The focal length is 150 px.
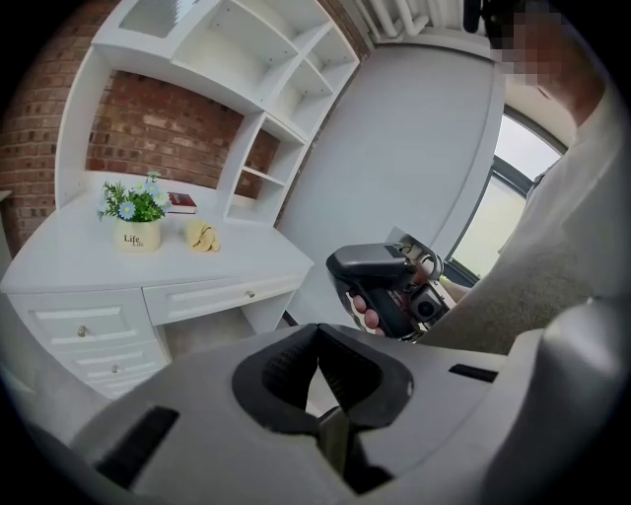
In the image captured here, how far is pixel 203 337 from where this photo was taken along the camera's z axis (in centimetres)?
77.7

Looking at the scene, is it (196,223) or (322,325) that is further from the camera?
(196,223)

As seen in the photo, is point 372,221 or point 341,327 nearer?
point 341,327

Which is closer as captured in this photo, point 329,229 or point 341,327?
point 341,327

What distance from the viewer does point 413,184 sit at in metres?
0.718

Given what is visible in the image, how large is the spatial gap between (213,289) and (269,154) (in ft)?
2.982

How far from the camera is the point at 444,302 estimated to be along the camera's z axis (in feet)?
0.415

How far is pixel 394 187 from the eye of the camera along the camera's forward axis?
0.781m

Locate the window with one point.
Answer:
[513, 187]

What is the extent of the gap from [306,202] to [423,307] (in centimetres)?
112.6

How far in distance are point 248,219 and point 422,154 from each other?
3.481ft

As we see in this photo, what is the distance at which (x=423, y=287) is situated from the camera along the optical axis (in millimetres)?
149

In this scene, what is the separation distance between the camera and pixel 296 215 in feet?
3.982

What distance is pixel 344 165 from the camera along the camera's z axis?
95.4 centimetres

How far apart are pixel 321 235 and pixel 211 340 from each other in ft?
3.558

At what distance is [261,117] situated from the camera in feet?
1.552

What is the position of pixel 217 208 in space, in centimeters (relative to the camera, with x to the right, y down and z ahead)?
(-51.1, -22.2, 67.0)

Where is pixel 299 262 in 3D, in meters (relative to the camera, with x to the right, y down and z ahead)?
(-0.074, 0.049, 0.636)
